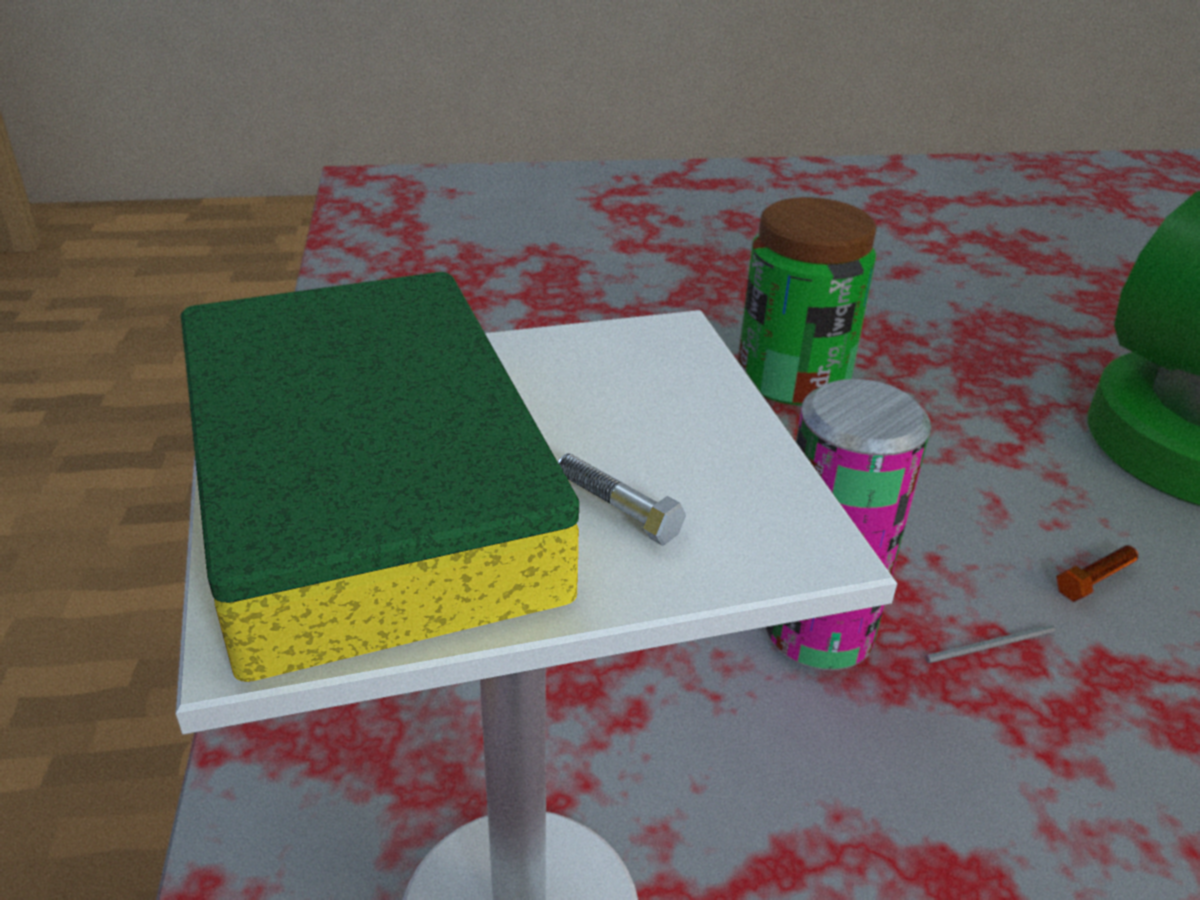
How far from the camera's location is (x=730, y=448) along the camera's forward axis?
26.4 cm

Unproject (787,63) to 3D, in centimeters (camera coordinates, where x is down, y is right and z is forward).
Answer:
(-107.3, 52.0, 286.8)

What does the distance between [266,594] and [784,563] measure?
110mm

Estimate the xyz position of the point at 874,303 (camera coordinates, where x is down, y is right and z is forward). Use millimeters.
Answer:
(-112, 210, 792)

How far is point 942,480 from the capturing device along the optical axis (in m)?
0.613

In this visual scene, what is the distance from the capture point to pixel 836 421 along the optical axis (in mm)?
420

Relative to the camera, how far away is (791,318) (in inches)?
24.90

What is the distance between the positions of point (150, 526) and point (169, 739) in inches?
18.53

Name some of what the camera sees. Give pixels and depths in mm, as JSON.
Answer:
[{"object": "bolt", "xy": [627, 500], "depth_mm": 235}]

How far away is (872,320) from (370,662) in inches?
24.98

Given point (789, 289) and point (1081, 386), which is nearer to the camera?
point (789, 289)

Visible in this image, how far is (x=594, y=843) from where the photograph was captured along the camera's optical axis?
403 mm

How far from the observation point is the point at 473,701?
468mm

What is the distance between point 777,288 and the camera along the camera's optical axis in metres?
0.627

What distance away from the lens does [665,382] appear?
288 mm

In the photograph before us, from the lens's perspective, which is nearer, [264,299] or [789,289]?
[264,299]

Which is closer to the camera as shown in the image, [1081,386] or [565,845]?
[565,845]

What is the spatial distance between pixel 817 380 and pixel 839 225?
0.097 m
